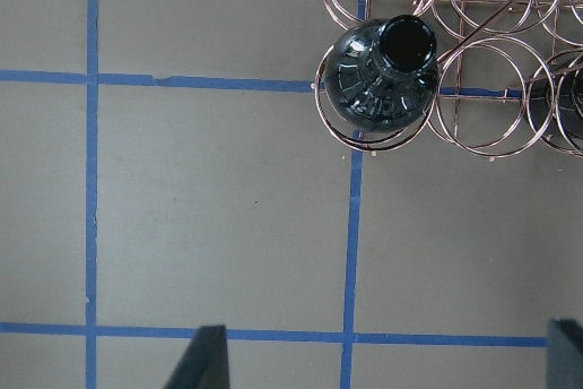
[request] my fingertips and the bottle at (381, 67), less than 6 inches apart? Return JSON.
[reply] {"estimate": true}
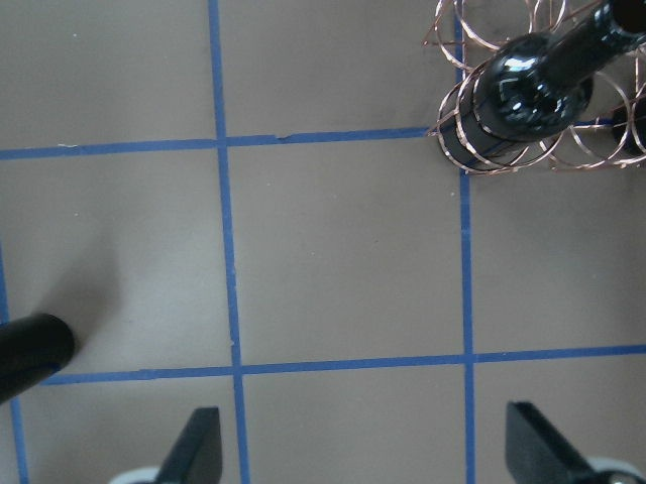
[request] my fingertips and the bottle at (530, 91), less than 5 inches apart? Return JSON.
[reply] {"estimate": false}
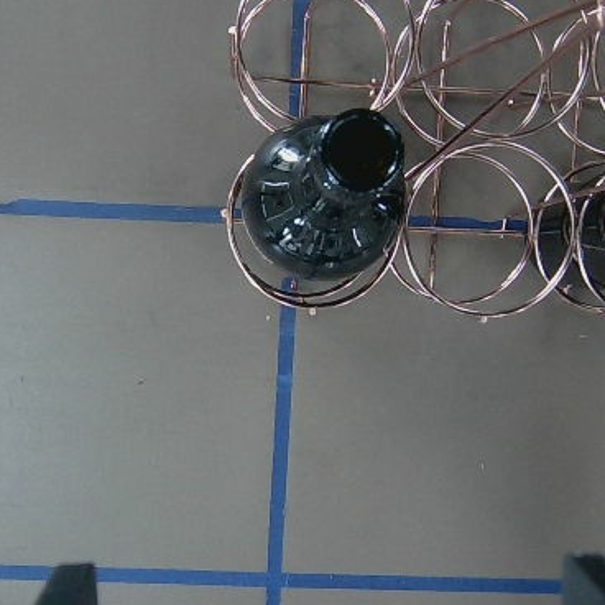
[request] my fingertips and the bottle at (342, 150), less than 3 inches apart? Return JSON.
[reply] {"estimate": false}
